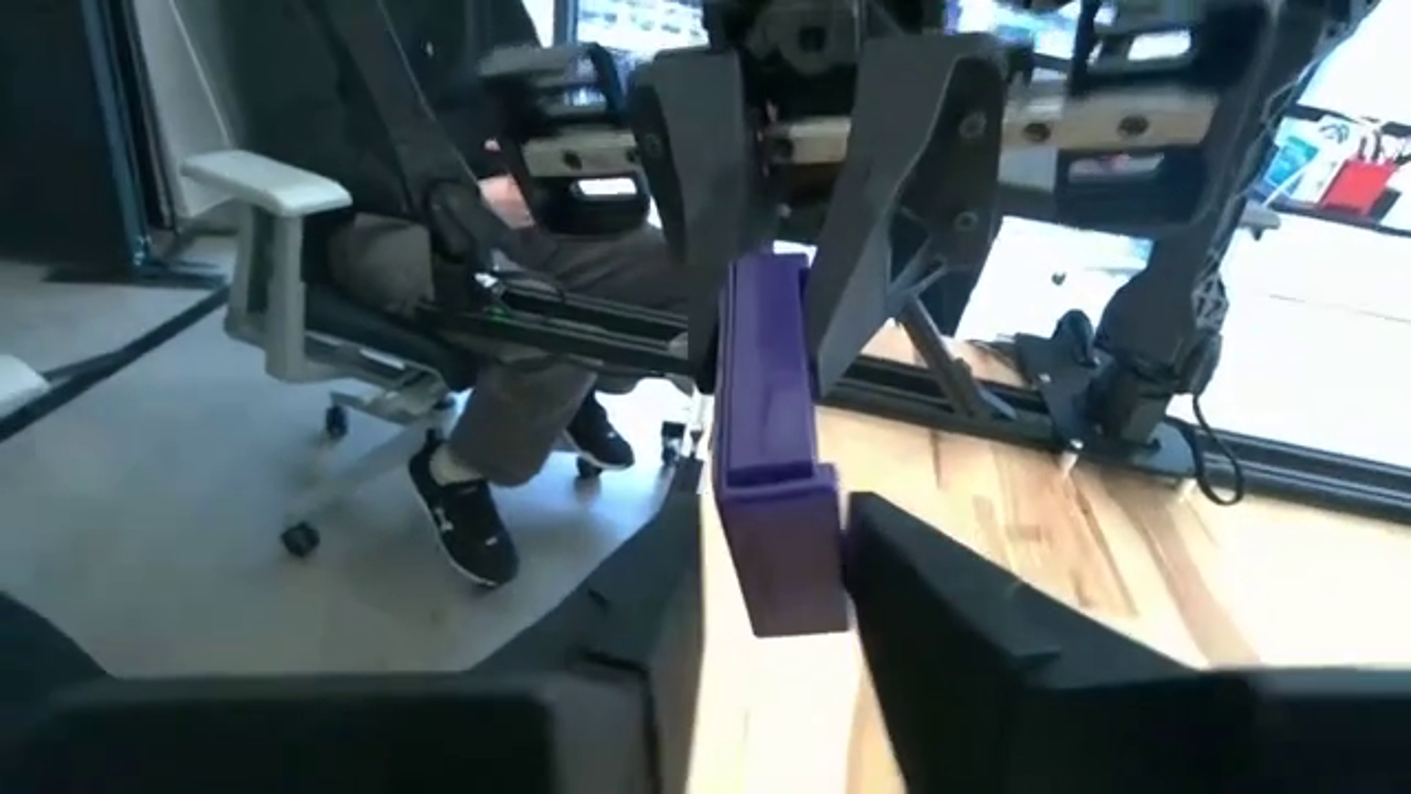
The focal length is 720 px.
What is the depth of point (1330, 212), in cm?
201.9
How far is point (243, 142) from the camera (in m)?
1.046
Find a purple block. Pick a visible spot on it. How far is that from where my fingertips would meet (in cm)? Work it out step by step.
Where the fingertips would meet: pixel (789, 519), depth ~ 10.9 cm
Purple block: pixel (777, 488), depth ~ 9.3 cm
Forward = object depth - fingertip depth = 9.3 - 10.9 = -1.6 cm
Right of the fingertips ~ -0.3 cm
Down from the fingertips ~ -0.7 cm
Distance = sqrt(forward**2 + right**2 + down**2) = sqrt((-1.6)**2 + (-0.3)**2 + (-0.7)**2) = 1.8 cm
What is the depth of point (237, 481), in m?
1.526
